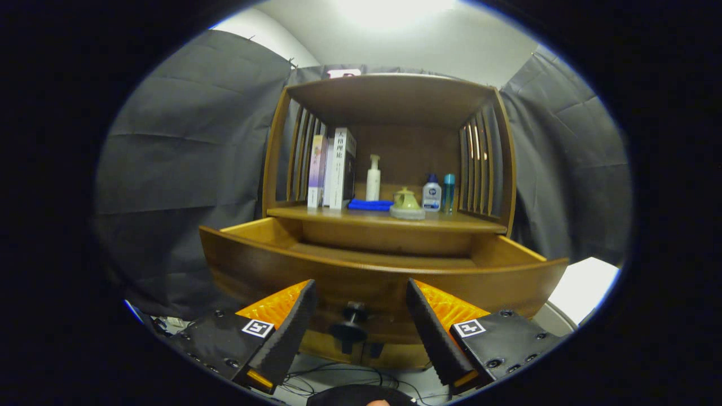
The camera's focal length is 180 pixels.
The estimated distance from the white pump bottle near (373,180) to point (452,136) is 383mm.
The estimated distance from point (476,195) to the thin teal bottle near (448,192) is 99mm.
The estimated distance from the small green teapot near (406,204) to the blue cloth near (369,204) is 169mm.
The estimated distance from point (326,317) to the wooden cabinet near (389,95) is 571mm.
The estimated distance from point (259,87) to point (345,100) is 906mm.
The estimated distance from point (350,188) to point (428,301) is 526mm.
